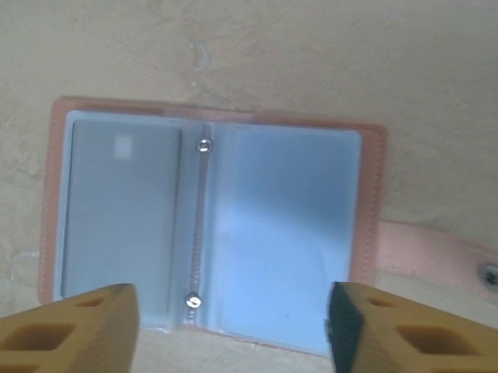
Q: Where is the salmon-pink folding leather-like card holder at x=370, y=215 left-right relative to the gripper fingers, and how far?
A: right by 5.8 cm
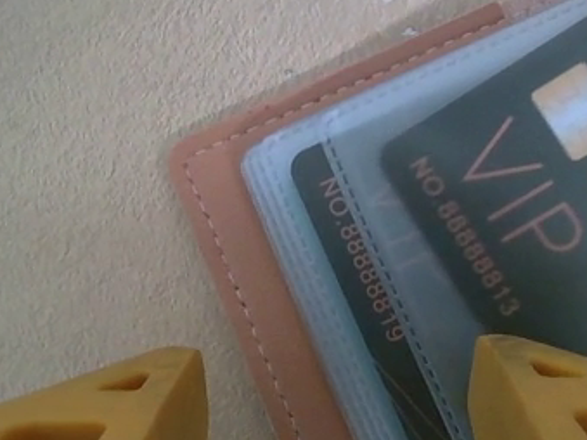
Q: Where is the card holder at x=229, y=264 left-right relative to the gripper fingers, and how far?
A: left by 1.7 cm
